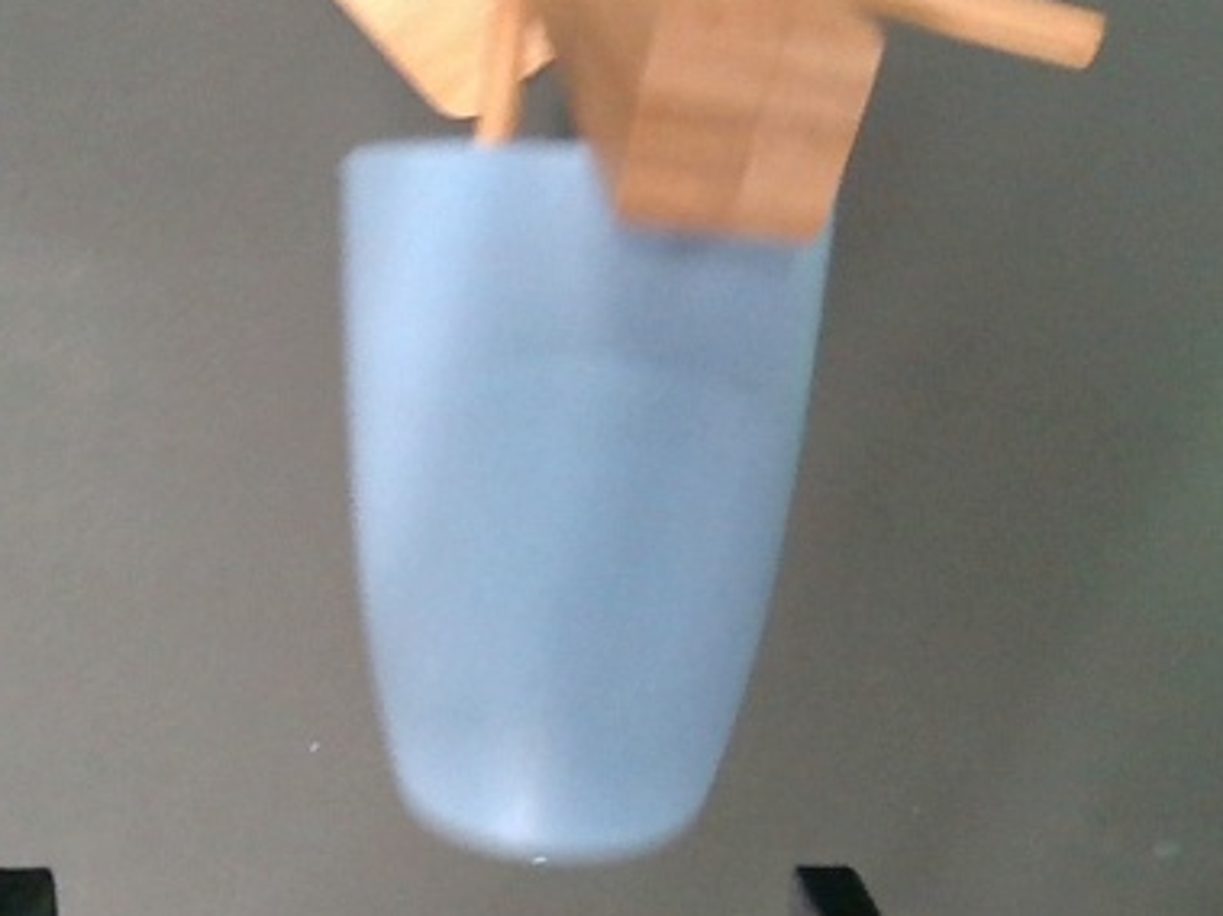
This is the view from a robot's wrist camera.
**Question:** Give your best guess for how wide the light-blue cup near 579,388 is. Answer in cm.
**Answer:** 7.8 cm.

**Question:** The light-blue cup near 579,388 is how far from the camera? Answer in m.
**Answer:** 0.195 m.

